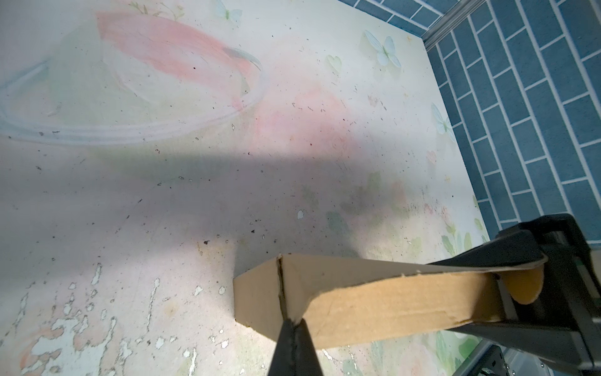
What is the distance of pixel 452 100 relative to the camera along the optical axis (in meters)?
0.626

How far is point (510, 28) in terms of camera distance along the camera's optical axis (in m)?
0.512

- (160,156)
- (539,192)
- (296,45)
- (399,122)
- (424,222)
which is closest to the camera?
(160,156)

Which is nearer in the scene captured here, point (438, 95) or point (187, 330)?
point (187, 330)

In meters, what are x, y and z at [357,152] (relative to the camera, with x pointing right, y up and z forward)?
(0.114, 0.087, 0.370)

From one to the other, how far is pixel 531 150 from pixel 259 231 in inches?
26.75

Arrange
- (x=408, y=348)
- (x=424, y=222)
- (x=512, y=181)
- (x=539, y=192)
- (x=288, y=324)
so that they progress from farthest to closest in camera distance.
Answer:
1. (x=512, y=181)
2. (x=539, y=192)
3. (x=424, y=222)
4. (x=408, y=348)
5. (x=288, y=324)

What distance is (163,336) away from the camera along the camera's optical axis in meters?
0.193

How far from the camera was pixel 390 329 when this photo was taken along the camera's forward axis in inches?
4.73

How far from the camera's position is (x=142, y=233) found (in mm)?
202

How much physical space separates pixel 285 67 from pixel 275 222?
0.776 feet

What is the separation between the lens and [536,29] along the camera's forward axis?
47.9cm

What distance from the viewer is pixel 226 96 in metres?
0.274

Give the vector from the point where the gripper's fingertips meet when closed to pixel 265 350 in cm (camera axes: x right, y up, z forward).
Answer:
(-2.8, -9.6, 13.6)

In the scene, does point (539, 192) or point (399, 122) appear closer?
point (399, 122)

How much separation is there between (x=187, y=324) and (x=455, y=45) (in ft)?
2.877

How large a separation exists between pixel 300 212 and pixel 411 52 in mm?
562

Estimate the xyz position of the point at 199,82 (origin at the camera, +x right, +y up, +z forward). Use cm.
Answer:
(-11.6, 14.3, 26.2)

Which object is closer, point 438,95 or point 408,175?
point 408,175

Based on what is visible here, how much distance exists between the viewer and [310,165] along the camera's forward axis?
12.38 inches

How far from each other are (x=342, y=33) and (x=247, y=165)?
0.361 m

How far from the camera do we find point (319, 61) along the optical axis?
0.375 m

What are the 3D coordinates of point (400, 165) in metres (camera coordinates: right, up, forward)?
(0.218, 0.074, 0.423)

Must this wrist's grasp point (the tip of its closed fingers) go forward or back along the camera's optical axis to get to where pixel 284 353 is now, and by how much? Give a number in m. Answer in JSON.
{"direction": "back", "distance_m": 0.022}

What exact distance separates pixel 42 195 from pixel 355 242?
345 mm

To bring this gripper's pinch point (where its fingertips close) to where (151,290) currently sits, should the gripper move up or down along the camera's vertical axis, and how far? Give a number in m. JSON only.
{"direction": "down", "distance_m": 0.022}

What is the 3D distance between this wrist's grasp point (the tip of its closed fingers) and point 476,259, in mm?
153
